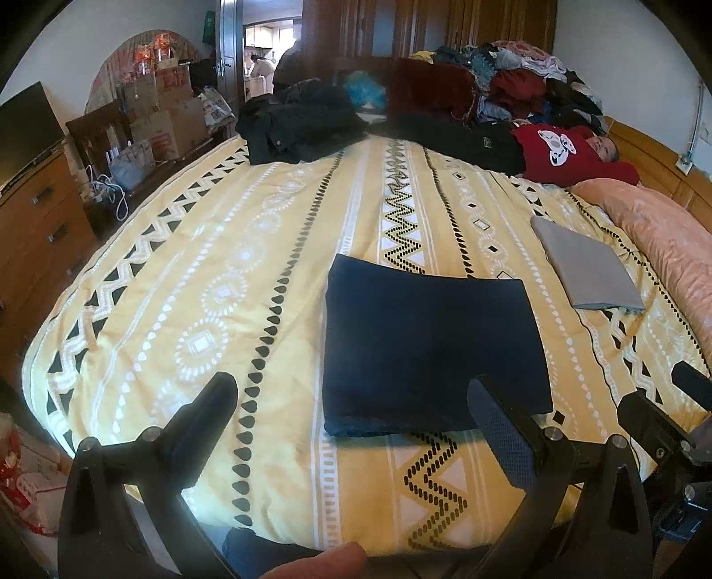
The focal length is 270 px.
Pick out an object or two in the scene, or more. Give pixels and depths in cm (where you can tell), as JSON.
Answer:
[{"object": "red garment", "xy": [561, 152], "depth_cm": 79.1}, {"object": "yellow patterned bedspread", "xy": [214, 285], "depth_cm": 41.7}, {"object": "wooden dresser", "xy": [31, 223]}]

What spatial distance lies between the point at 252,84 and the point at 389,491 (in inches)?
133.04

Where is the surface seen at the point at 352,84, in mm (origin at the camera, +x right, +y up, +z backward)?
(-24, 1389, -1387)

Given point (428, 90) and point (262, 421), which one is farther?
point (428, 90)

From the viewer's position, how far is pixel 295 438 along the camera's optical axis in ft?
0.867

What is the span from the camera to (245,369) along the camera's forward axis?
0.317 metres

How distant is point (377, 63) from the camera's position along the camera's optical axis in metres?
1.346

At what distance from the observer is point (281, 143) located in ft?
2.492

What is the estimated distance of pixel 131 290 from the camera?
1.266 ft

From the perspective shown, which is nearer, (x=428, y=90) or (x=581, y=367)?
(x=581, y=367)

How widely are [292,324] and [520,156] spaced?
1.109m

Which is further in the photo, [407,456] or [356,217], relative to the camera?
[356,217]

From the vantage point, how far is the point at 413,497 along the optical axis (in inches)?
9.23

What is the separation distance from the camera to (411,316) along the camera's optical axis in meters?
0.374

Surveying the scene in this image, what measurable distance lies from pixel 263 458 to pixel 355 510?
111mm

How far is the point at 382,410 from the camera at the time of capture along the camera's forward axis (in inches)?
11.08

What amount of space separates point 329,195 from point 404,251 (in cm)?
26.8

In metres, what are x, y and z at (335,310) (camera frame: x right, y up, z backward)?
(-0.028, -0.016, -0.372)
